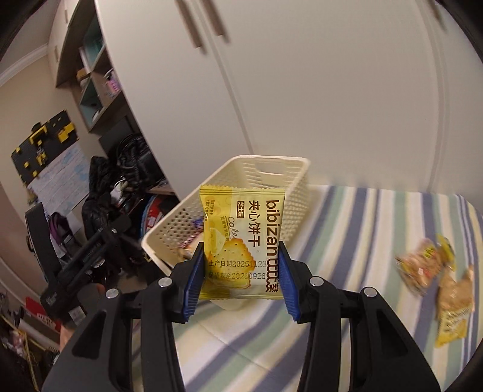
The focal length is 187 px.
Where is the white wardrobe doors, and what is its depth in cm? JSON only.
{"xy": [302, 90], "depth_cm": 28.9}
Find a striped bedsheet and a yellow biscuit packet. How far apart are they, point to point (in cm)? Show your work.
Striped bedsheet: pixel (362, 217), depth ≈ 29.4 cm
Yellow biscuit packet: pixel (243, 238), depth ≈ 10.9 cm
Gap in the image plane ≈ 22.7 cm
Depth gap = 29.4 − 10.9 = 18.5 cm
Straight-line distance = √(gap in the image plane² + depth gap²) = √(22.7² + 18.5²) = 29.3 cm
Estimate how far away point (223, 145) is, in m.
0.473
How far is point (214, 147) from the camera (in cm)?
49.4
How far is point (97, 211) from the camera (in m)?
0.875
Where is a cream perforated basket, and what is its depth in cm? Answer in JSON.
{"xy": [169, 223], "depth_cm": 32.7}
